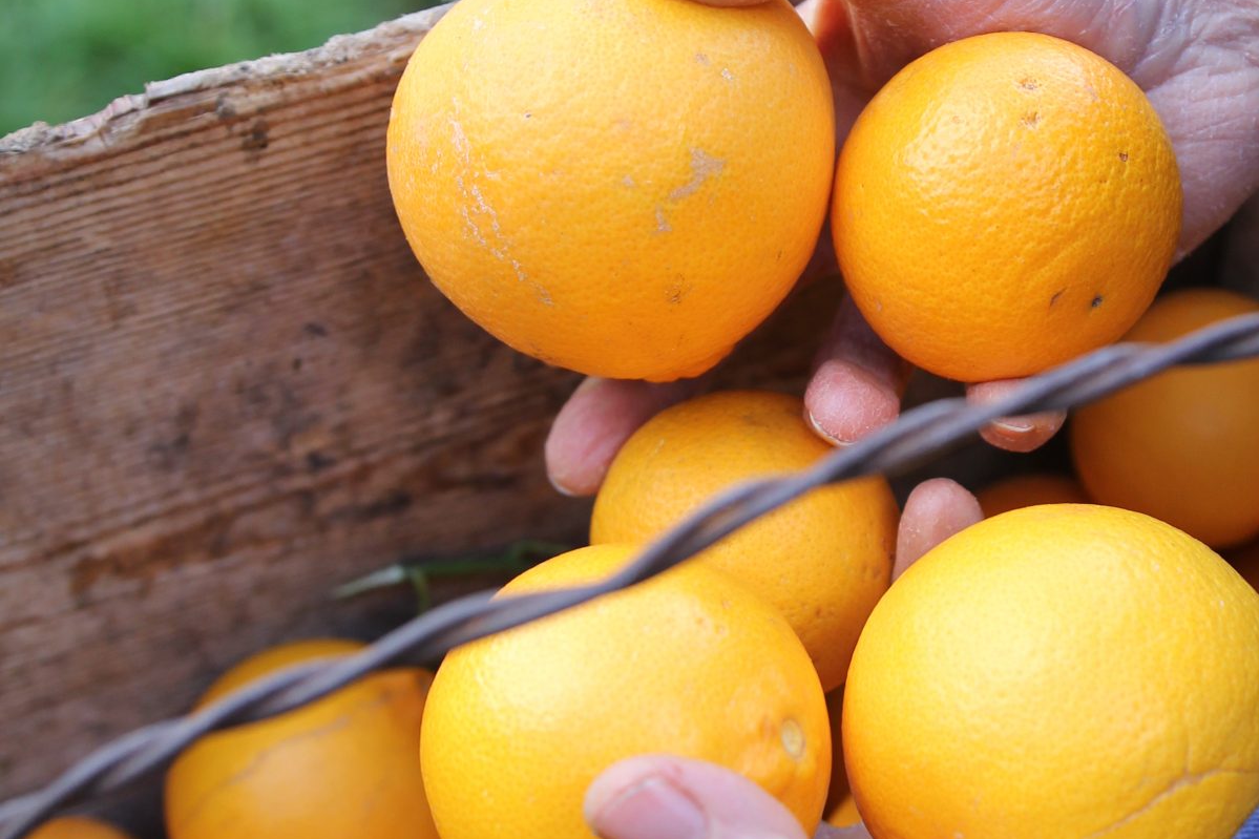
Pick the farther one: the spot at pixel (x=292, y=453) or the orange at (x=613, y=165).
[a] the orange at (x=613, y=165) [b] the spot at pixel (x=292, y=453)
b
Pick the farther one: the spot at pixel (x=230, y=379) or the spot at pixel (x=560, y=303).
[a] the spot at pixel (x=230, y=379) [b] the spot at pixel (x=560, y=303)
a
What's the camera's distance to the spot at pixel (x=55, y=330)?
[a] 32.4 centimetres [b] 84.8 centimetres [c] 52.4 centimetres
c
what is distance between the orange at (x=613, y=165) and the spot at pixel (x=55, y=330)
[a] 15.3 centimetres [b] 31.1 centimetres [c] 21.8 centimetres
a
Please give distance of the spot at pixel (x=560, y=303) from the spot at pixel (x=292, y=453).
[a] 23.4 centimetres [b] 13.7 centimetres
b
